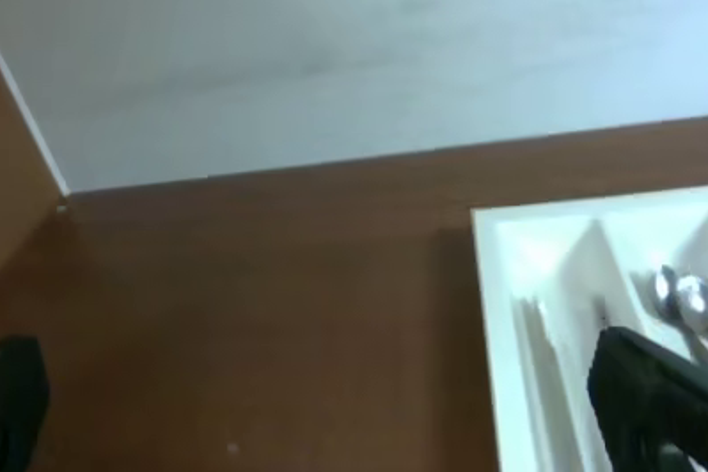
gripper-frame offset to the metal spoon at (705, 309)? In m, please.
0.259 m to the right / 0.191 m down / 0.233 m forward
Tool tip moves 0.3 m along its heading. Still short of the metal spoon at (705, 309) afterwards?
no
